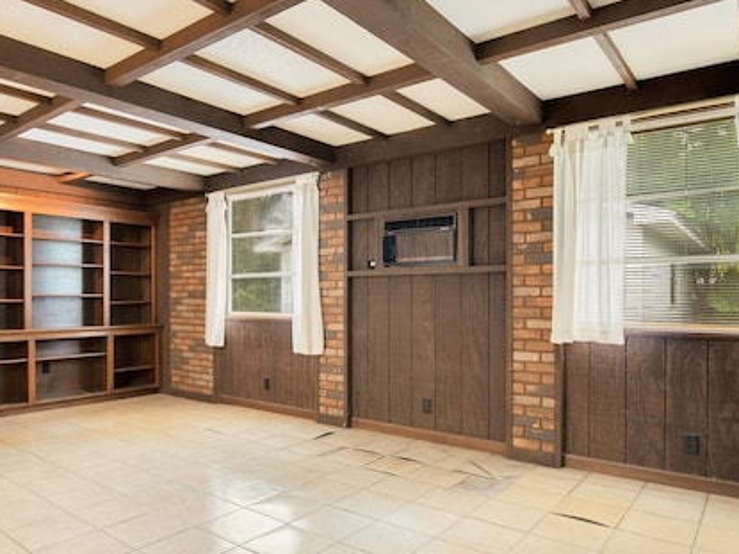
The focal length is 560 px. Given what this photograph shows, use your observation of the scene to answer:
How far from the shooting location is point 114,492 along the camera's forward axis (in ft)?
11.0

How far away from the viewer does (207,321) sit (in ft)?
21.0

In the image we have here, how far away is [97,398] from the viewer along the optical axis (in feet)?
20.6

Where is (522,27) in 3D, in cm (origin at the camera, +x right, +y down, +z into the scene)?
(79, -131, 313)

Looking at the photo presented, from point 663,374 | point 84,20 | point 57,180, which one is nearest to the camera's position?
point 84,20

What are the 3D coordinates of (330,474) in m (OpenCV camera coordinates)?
(-0.28, 1.40, 3.88)

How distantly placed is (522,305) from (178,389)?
4493mm

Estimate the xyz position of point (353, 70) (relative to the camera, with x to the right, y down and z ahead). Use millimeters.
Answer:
(-111, -1257, 3511)

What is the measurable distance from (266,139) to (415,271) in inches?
66.1

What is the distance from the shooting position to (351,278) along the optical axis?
5.36 metres

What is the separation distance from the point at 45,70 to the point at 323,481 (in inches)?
119

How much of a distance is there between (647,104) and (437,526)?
9.79 ft

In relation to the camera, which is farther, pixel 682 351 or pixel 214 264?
pixel 214 264

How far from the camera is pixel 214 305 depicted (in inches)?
249

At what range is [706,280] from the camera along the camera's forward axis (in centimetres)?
378

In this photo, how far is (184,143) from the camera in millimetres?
4757

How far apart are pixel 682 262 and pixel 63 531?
4034mm

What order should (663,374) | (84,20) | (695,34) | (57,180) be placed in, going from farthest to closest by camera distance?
(57,180), (663,374), (695,34), (84,20)

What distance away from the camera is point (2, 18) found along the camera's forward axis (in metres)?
2.72

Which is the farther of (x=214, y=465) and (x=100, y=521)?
(x=214, y=465)

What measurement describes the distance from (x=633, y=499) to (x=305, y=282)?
3289 millimetres

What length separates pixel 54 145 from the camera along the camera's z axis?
497 cm

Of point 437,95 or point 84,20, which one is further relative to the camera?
point 437,95
